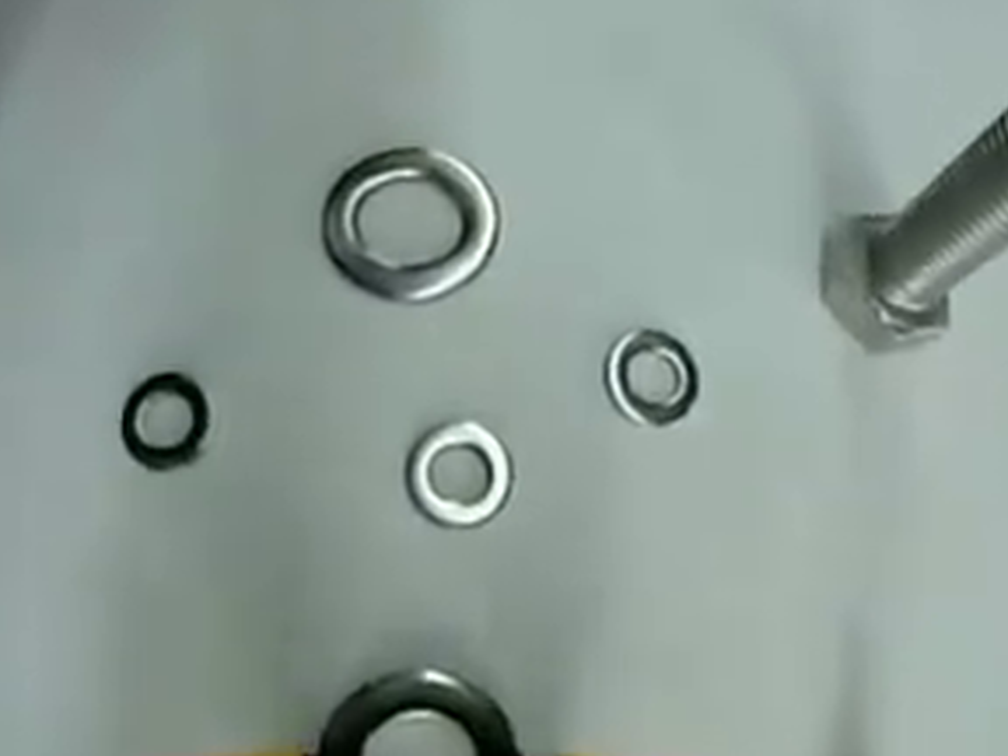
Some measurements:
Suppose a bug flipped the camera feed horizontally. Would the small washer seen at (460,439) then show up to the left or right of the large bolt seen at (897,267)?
Right
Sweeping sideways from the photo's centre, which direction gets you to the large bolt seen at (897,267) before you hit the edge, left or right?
Right
